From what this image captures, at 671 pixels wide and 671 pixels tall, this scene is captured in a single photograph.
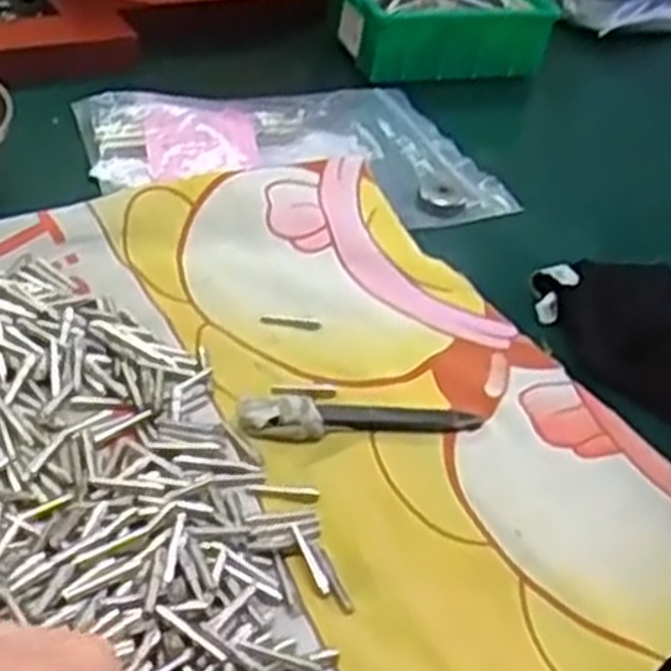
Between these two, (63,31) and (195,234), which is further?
(63,31)

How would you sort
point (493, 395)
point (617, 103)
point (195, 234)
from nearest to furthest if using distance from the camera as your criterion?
point (493, 395), point (195, 234), point (617, 103)

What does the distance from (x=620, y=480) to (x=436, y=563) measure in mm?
103

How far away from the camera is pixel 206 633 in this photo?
35.3cm

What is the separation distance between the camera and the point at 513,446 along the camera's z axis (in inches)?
18.36

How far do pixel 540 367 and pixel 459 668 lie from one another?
17.9 centimetres

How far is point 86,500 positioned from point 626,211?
62.2 centimetres

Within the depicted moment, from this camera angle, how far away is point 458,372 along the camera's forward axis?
1.626ft

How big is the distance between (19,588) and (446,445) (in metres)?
0.19

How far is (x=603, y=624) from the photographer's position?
0.39 meters

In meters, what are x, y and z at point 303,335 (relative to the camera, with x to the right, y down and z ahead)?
(-0.015, 0.000, 0.505)

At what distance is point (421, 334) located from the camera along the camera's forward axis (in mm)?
518

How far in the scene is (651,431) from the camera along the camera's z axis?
1.580 feet

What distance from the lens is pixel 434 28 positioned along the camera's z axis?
708mm

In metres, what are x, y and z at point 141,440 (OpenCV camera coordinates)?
(-0.079, 0.043, 0.427)

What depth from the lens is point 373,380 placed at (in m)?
0.48

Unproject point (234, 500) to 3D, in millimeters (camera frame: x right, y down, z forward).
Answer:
(-39, 65, 413)

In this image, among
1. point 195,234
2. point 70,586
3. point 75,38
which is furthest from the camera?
point 75,38

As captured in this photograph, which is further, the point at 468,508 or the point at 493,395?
the point at 493,395

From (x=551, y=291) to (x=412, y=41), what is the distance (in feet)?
0.81

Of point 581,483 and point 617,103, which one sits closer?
point 581,483

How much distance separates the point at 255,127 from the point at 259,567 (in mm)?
328

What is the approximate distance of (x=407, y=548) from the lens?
0.41 meters
